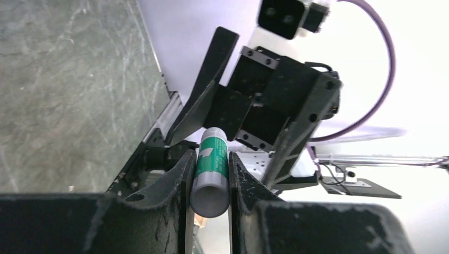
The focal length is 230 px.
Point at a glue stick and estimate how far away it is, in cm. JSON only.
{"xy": [210, 161], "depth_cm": 12.2}
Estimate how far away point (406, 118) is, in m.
0.813
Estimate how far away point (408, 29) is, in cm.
62.2
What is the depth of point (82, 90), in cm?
43.2
